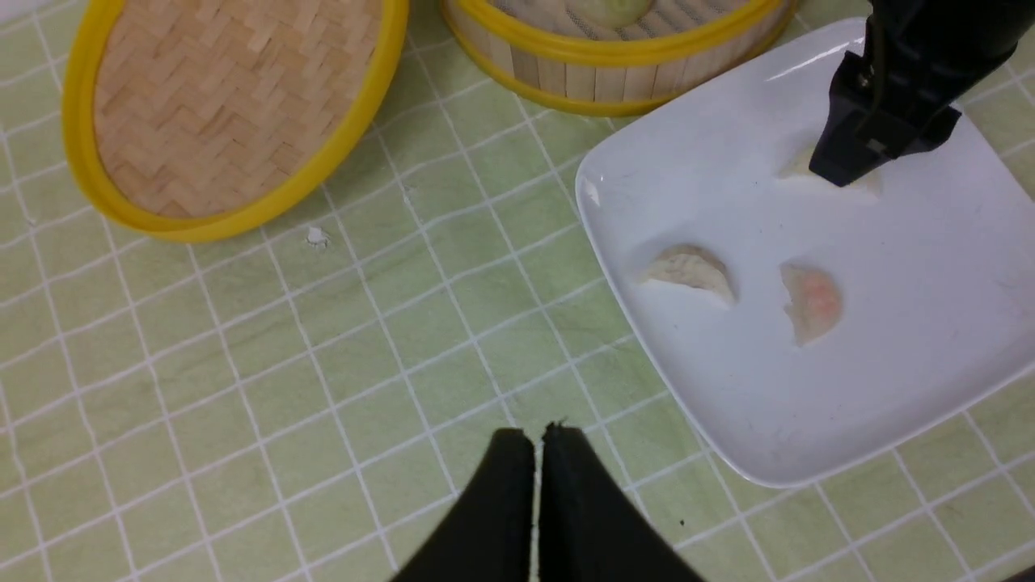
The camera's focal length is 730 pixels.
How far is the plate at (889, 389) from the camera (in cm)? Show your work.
Physical span ≈ 23.9 cm
Opposite edges: (730, 72), (922, 431)
Span in the image = √((922 - 730)² + (431 - 72)²) = 407 px
Depth = focal length × physical span / span in the image = 730 × 23.9 / 407 = 42.9 cm
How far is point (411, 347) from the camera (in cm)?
45.1
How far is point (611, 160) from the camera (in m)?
0.45
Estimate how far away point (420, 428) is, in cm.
43.8
